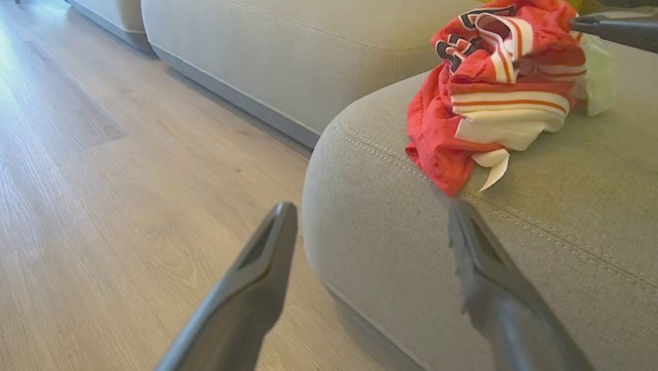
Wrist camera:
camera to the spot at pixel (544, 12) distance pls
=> It's 32.6cm away.
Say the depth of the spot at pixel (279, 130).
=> About 110.7cm from the camera.
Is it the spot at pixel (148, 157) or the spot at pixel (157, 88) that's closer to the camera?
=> The spot at pixel (148, 157), I think.
